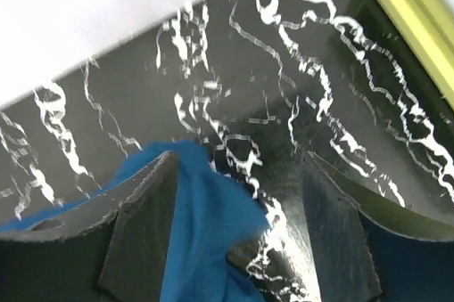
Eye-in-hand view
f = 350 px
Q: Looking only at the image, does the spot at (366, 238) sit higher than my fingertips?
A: No.
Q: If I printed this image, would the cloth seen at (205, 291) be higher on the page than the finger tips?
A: No.
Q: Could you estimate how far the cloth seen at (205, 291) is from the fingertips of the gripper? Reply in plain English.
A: Straight-line range from the fingertips to the cloth seen at (205, 291): 173 mm.
